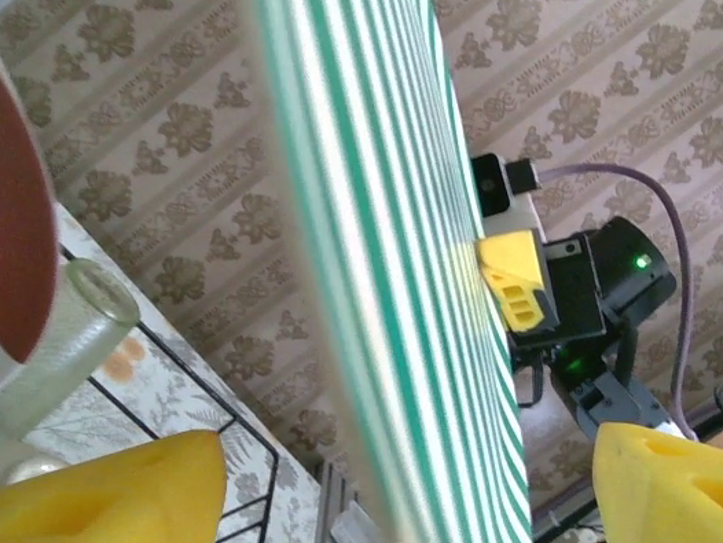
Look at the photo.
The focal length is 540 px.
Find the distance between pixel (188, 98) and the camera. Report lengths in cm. ~67 centimetres.
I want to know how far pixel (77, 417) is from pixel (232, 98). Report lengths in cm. ~40 centimetres.
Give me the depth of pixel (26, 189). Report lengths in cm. ~21 centimetres.
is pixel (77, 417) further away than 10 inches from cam Yes.
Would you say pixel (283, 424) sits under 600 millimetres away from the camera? No.
